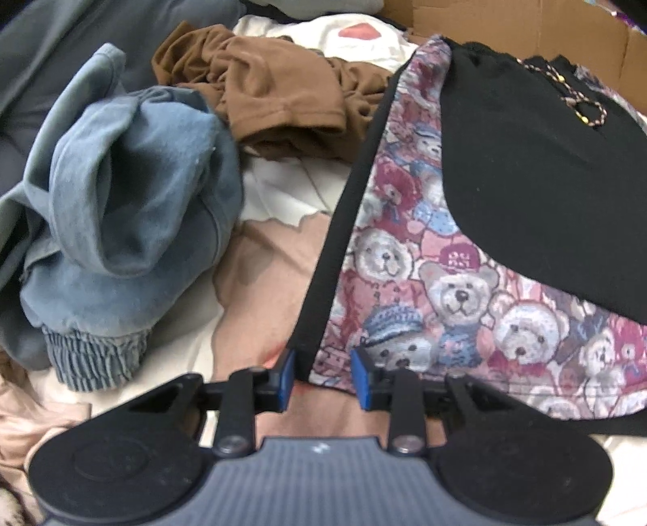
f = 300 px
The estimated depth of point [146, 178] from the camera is 0.115 m.
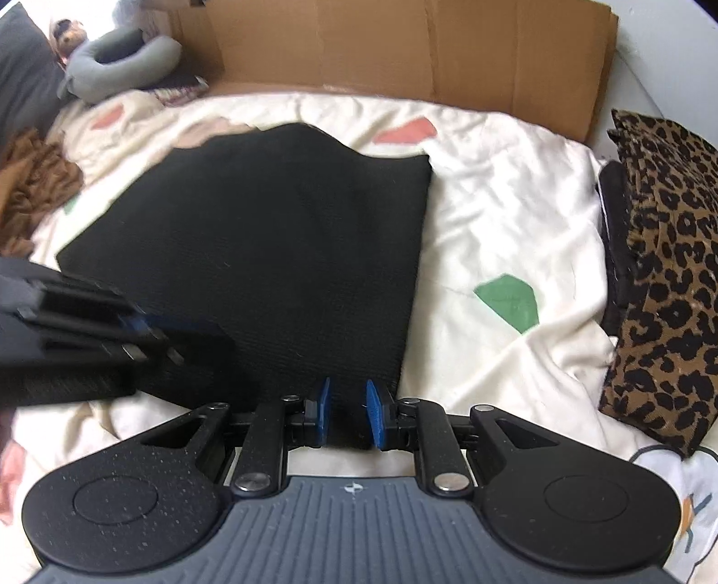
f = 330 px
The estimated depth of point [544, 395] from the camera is 0.164 m.
